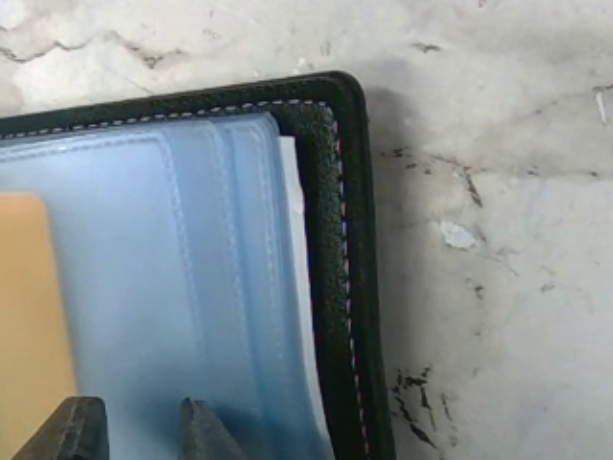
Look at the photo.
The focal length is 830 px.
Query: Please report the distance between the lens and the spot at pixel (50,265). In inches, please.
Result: Estimated at 5.8 in.
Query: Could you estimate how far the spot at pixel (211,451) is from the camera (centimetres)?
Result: It's about 11.1 cm away.
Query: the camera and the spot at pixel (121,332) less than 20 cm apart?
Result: yes
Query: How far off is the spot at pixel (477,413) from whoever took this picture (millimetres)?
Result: It's 132 mm away.
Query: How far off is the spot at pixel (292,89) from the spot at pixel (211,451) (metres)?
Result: Best guess: 0.054 m.
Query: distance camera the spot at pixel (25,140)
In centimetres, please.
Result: Around 14.7 cm.
